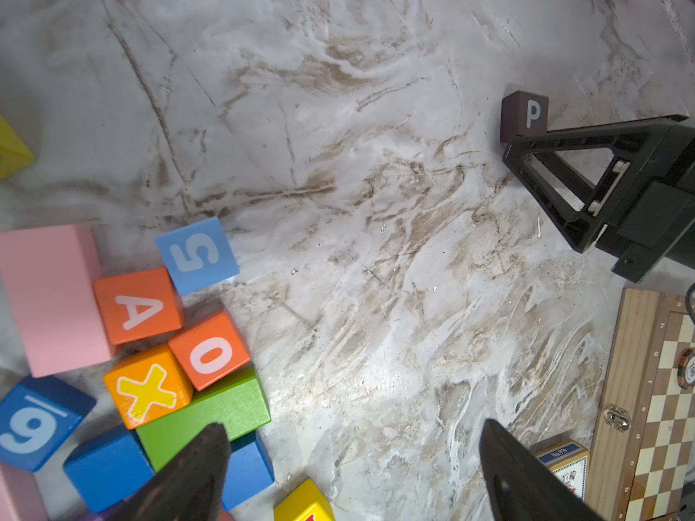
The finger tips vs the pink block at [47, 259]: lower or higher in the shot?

In the shot, the finger tips appear lower than the pink block at [47, 259].

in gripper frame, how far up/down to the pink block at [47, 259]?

Move the gripper 1.4 inches up.

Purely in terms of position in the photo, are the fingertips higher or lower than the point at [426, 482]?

In the photo, the fingertips appear higher than the point at [426, 482].

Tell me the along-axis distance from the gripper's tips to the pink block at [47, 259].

2.1 inches in the pointing direction.

